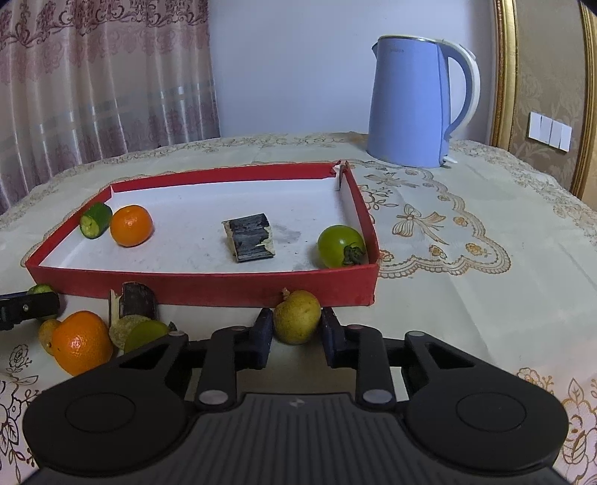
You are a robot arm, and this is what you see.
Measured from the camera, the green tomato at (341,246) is 192 mm away.
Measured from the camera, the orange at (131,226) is 228 mm away.
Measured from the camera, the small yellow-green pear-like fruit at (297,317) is 137 mm away.
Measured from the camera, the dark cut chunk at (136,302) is 147 mm away.
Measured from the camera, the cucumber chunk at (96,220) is 253 mm away.
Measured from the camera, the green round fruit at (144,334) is 124 mm away.
